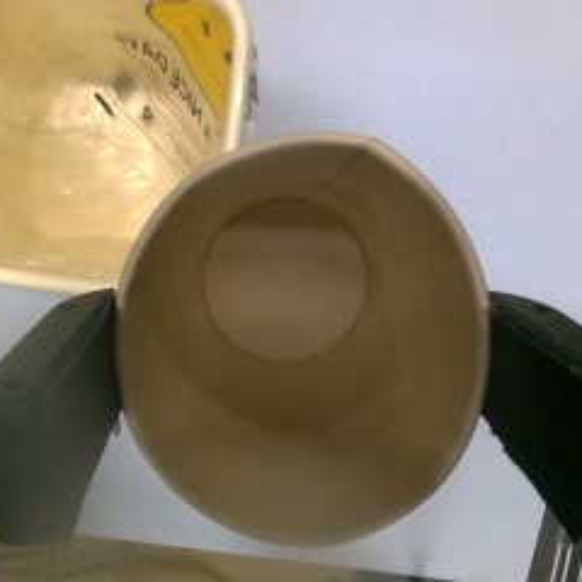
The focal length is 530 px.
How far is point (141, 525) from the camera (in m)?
0.444
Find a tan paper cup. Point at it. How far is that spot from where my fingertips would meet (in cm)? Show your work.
Where the fingertips would meet: at (290, 321), depth ≈ 11.2 cm
Tan paper cup: at (304, 299), depth ≈ 16.3 cm
Ahead = object depth - fingertip depth = 16.3 - 11.2 = 5.1 cm
Right of the fingertips ≈ 0.8 cm
Down from the fingertips ≈ -0.4 cm
Straight-line distance = √(ahead² + right² + down²) = √(5.1² + 0.8² + (-0.4)²) = 5.2 cm
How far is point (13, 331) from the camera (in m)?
0.412
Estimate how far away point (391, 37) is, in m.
0.392
